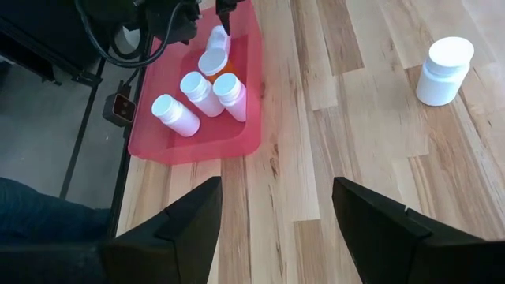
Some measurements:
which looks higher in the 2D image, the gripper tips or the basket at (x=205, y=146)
The basket at (x=205, y=146).
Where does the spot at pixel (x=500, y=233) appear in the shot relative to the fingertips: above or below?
Below.
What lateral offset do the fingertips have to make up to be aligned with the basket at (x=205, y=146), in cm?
Left by 7.8 cm.
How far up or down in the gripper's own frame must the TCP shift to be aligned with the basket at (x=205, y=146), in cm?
Down by 6.5 cm.
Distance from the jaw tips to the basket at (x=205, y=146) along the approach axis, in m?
0.210 m.
